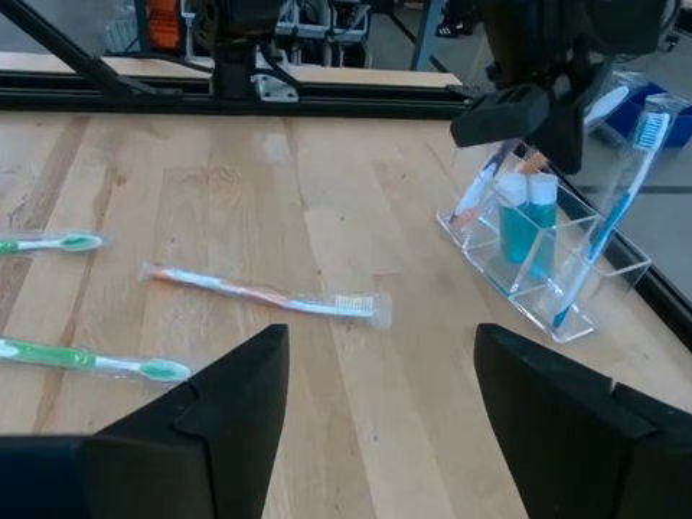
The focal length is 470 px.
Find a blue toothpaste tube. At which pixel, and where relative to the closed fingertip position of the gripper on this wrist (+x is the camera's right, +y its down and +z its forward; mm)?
(535, 214), offset (150, -57, 284)

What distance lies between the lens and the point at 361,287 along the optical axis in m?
0.402

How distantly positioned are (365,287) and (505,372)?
1.024 ft

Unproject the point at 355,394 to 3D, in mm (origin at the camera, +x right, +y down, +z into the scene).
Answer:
(6, 94, 323)

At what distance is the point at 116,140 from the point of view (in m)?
0.527

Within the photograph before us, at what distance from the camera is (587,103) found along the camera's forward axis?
0.327 metres

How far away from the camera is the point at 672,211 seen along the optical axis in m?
2.298

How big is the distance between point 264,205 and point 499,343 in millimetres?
403

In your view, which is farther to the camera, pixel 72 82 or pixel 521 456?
pixel 72 82

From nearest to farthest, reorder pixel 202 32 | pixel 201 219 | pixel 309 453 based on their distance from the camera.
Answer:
pixel 309 453
pixel 201 219
pixel 202 32

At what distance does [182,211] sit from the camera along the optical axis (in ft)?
1.468

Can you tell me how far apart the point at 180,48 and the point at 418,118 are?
2177 millimetres

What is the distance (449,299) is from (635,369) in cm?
15.5

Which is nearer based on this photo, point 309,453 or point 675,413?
point 675,413

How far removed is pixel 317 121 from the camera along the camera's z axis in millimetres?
626

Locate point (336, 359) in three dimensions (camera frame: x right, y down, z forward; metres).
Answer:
(-0.007, 0.074, 0.343)

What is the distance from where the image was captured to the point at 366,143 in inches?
23.54

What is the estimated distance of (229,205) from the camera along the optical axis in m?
0.465
